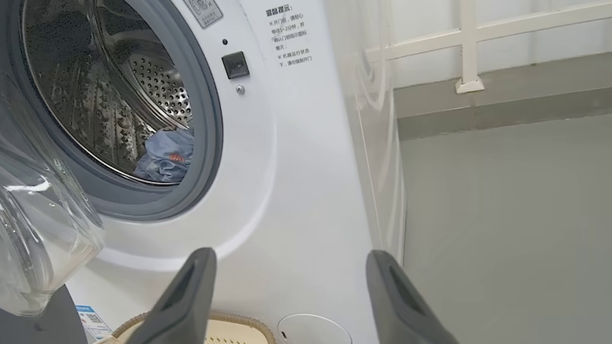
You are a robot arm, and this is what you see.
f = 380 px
excess range of the point at (462,1) relative to the point at (113,33) (cm): 32.2
excess range of the point at (548,57) relative to the point at (70,5) (cm): 55.9
excess range of the point at (579,60) relative to the point at (361,195) (cm): 70.2
the point at (221,92) camera distance (cm): 36.9
